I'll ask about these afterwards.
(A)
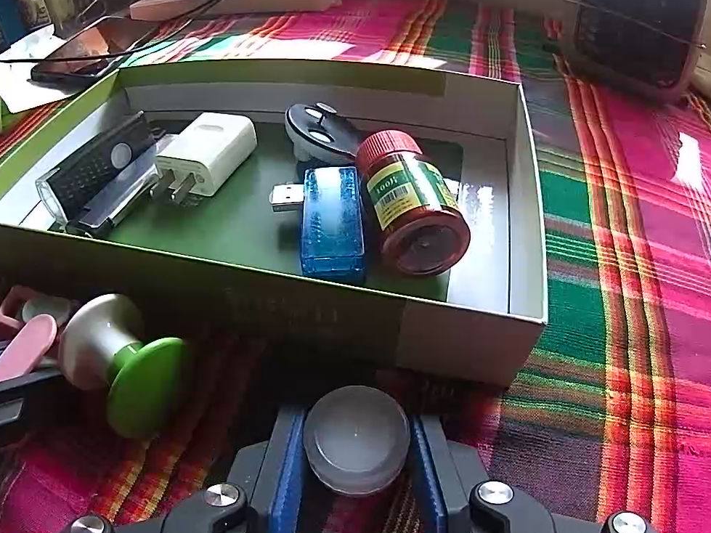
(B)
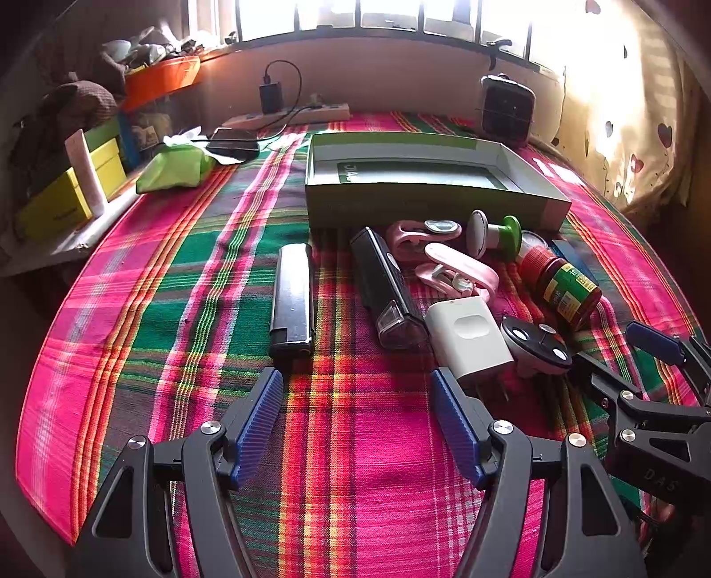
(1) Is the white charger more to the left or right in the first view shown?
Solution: Left
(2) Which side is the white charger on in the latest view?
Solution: Right
